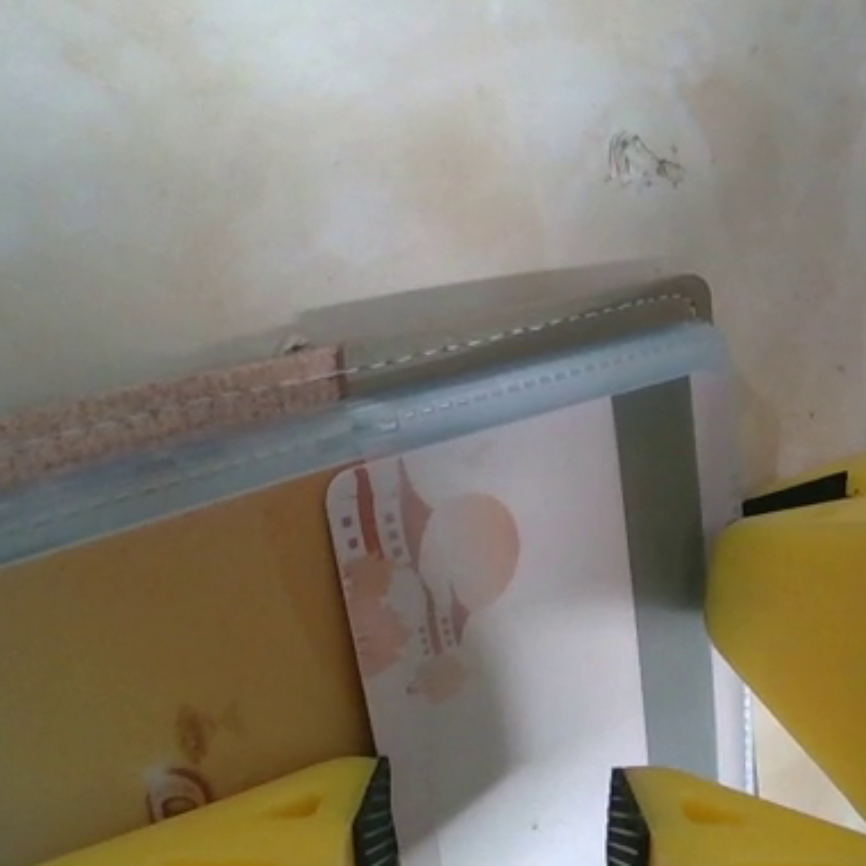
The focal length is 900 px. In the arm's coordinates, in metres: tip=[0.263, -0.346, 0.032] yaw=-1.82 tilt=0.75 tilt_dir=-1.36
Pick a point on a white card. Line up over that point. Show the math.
White card: at (492, 610)
Going straight down, the gripper lands at: (473, 787)
Gap right in the image ≈ 0.002 m
Gap up in the image ≈ 0.020 m
Image right, in the arm's axes = (cos(yaw), sin(yaw)) = (cos(-1.82), sin(-1.82)) = (-0.247, -0.969)
Image up, in the arm's axes = (-sin(yaw), cos(yaw)) = (0.969, -0.247)
Move = gap right × image right + gap up × image up = 0.002 × (-0.247, -0.969) + 0.020 × (0.969, -0.247) = (0.019, -0.007) m
Goal = tip + move = (0.263, -0.346) + (0.019, -0.007) = (0.282, -0.353) m
Distance to move = √(0.019² + (-0.007)²) = 0.02025 m
Lined up to begin with (within 0.02 m)? 0.02025 ≥ 0.02, so no
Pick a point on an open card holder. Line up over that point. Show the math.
Open card holder: at (537, 355)
Going straight down, the gripper lands at: (473, 787)
Gap right in the image ≈ 0.010 m
Gap up in the image ≈ 0.047 m
Image right, in the arm's axes = (cos(yaw), sin(yaw)) = (cos(-1.82), sin(-1.82)) = (-0.247, -0.969)
Image up, in the arm's axes = (-sin(yaw), cos(yaw)) = (0.969, -0.247)
Move = gap right × image right + gap up × image up = 0.010 × (-0.247, -0.969) + 0.047 × (0.969, -0.247) = (0.043, -0.021) m
Goal = tip + move = (0.263, -0.346) + (0.043, -0.021) = (0.306, -0.367) m
Distance to move = √(0.043² + (-0.021)²) = 0.048 m
Lined up to begin with (within 0.02 m)? 0.048 ≥ 0.02, so no
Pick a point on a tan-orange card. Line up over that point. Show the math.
Tan-orange card: at (62, 680)
Going straight down, the gripper lands at: (473, 787)
Gap right in the image ≈ -0.039 m
Gap up in the image ≈ 0.020 m
Image right, in the arm's axes = (cos(yaw), sin(yaw)) = (cos(-1.82), sin(-1.82)) = (-0.247, -0.969)
Image up, in the arm's axes = (-sin(yaw), cos(yaw)) = (0.969, -0.247)
Move = gap right × image right + gap up × image up = -0.039 × (-0.247, -0.969) + 0.020 × (0.969, -0.247) = (0.029, 0.033) m
Goal = tip + move = (0.263, -0.346) + (0.029, 0.033) = (0.292, -0.313) m
Distance to move = √(0.029² + 0.033²) = 0.044 m
Lined up to begin with (within 0.02 m)? 0.044 ≥ 0.02, so no
